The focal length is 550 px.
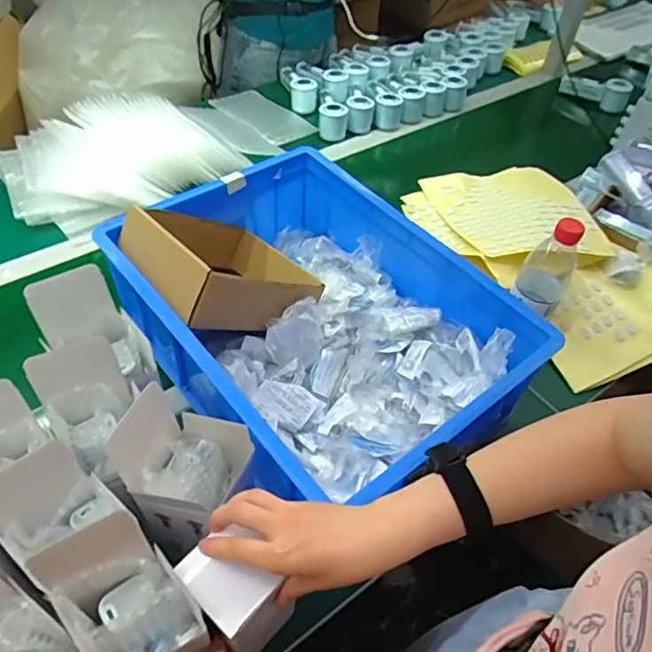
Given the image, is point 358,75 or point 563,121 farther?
point 563,121

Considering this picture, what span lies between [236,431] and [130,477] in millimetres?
96

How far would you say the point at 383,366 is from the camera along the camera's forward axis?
27.00 inches

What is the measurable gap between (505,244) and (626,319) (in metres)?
0.195

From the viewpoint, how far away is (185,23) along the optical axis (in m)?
1.348

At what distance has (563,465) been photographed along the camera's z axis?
40.0cm

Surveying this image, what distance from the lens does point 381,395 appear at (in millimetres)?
677

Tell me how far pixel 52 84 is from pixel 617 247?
1.344 meters

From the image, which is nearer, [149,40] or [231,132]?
[231,132]

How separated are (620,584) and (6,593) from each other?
397mm

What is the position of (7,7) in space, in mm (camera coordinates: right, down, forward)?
(-822, -822, 1427)

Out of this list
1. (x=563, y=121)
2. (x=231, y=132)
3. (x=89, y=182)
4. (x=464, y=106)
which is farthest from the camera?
(x=563, y=121)

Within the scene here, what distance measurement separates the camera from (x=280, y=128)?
1095 millimetres

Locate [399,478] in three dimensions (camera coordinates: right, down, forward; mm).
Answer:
(64, 134, 485)

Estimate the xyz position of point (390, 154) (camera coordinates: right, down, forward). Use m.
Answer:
(0.144, -0.383, 1.237)

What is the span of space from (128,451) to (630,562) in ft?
1.147

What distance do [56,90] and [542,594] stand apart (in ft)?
4.909

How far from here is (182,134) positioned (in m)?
0.948

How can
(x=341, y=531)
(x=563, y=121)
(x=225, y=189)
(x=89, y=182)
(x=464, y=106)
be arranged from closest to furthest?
(x=341, y=531) → (x=225, y=189) → (x=89, y=182) → (x=464, y=106) → (x=563, y=121)

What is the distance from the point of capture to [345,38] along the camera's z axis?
53.12 inches

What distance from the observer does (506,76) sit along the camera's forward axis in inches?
50.17

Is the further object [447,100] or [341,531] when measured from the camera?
[447,100]

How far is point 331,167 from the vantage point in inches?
31.15
